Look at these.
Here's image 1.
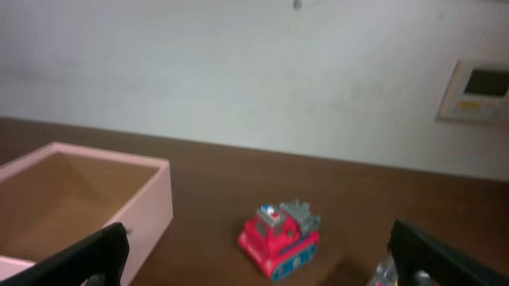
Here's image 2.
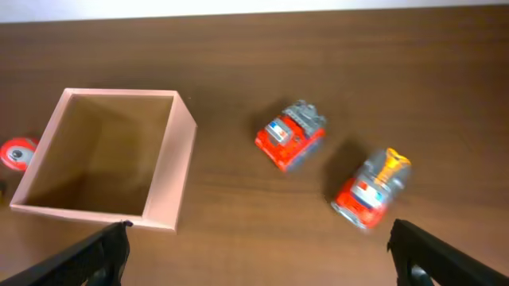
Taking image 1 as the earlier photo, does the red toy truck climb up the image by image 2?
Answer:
Yes.
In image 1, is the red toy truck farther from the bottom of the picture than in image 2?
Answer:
No.
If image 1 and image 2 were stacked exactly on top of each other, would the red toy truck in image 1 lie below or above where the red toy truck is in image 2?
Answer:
Below.
